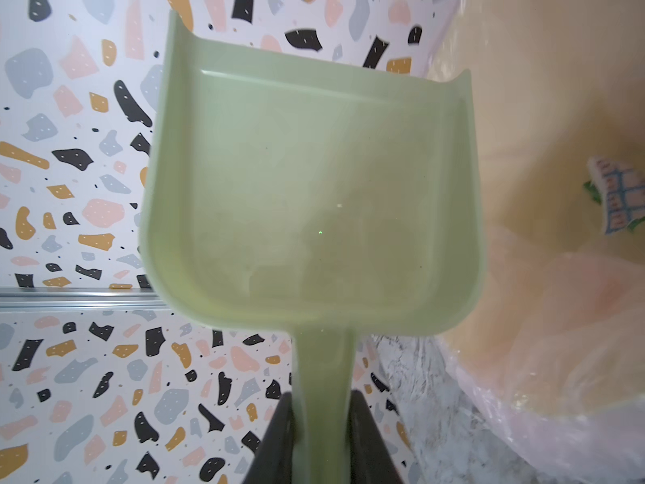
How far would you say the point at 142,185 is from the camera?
443 millimetres

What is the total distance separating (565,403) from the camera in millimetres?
116

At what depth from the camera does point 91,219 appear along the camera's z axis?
45.3cm

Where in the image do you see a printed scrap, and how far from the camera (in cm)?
(623, 196), 23.6 cm

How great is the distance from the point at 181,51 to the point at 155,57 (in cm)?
30.8

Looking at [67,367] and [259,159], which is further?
[67,367]

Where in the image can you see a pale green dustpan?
[314,188]

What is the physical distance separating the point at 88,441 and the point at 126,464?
0.235 feet

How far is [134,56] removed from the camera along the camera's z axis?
0.338 metres

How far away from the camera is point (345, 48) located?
1.287 feet

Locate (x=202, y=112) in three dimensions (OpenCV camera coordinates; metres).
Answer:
(-0.051, -0.051, 0.118)

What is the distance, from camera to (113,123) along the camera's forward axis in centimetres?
37.6

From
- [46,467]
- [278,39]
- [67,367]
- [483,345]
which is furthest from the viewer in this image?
[67,367]

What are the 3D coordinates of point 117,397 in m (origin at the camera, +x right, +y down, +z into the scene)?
(-0.369, 0.263, 0.473)

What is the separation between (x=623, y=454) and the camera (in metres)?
0.109

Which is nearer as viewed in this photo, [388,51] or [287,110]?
[287,110]

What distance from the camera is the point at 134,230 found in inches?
19.26

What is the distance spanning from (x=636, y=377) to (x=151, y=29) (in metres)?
0.478

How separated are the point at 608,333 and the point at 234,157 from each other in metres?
0.178
